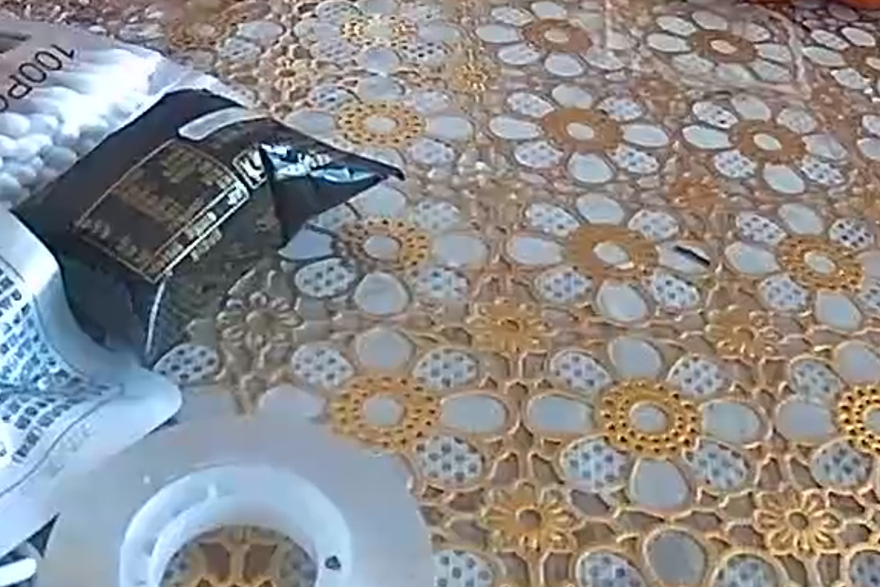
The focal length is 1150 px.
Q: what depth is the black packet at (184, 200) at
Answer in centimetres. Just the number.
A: 21.1
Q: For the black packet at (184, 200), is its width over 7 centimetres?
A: no
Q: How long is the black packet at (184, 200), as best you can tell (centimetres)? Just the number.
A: 5.6
